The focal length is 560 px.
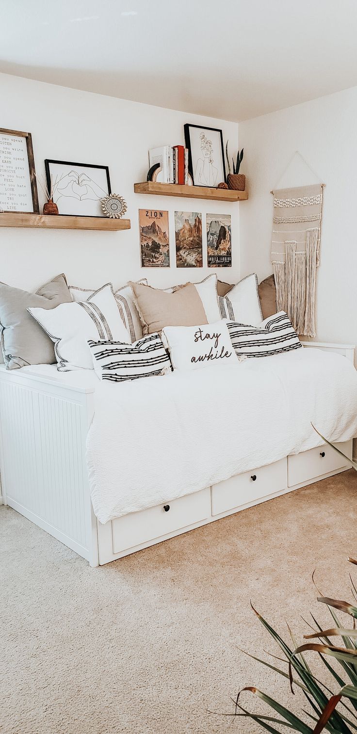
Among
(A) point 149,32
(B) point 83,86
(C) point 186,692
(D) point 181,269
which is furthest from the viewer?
(D) point 181,269

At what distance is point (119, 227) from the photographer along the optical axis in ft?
10.8

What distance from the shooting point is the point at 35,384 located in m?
2.54

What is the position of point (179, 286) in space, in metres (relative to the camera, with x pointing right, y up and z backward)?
(0.00, 0.51, -3.56)

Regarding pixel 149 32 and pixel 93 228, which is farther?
pixel 93 228

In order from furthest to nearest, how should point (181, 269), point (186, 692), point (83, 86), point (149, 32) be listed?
point (181, 269) > point (83, 86) > point (149, 32) > point (186, 692)

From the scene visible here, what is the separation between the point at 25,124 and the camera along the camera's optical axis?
119 inches

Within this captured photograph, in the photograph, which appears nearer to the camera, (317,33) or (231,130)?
(317,33)

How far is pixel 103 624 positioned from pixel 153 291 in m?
1.90

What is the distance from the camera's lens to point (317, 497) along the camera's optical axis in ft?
9.81

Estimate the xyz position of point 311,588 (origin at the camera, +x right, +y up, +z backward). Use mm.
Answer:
(494, -826, -2078)

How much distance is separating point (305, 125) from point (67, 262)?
1766 mm

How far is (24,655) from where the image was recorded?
175 cm

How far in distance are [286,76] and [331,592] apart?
2638 millimetres

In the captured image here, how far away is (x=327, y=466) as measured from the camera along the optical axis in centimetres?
325

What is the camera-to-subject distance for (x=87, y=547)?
2293mm

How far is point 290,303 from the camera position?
378cm

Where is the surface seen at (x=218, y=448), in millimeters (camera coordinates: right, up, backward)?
(182, -370, -2545)

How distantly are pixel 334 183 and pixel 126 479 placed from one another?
2326 millimetres

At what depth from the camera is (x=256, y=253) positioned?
4074 mm

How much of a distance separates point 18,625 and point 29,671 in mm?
266

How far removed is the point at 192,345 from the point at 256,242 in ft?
4.89

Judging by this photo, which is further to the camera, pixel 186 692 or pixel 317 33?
pixel 317 33
